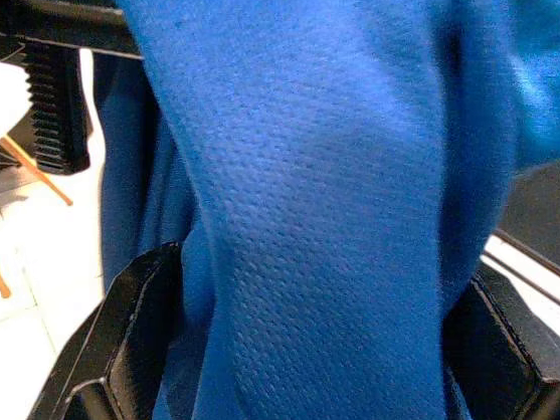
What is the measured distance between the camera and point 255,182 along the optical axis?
0.060 metres

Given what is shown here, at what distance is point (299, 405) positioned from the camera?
6.7cm

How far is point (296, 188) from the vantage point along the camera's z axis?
0.061m

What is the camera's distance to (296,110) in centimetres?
6.1

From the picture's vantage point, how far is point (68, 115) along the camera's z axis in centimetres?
11.4

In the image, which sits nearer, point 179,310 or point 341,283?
point 341,283

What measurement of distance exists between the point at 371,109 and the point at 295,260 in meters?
0.026

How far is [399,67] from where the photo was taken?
0.066 meters

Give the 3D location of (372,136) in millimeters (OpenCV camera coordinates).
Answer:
(14, -11, 63)

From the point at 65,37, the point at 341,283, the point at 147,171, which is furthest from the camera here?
the point at 147,171

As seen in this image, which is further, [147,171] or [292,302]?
[147,171]

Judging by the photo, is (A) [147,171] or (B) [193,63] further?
(A) [147,171]

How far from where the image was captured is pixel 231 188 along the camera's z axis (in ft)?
0.198

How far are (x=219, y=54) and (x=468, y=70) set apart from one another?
0.042 meters

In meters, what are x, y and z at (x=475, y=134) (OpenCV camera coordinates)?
(0.034, -0.013, 0.071)

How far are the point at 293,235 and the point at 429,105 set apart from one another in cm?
3.2

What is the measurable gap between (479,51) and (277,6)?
3.4 cm

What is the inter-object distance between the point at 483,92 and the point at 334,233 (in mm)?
36

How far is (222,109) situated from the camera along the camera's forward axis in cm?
6.1

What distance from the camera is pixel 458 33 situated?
68 mm

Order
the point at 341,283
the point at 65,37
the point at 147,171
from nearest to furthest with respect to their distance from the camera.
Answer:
the point at 341,283
the point at 65,37
the point at 147,171

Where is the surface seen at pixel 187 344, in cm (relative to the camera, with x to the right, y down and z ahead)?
(-2.1, 3.0, 9.2)

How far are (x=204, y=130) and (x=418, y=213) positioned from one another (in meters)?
0.038
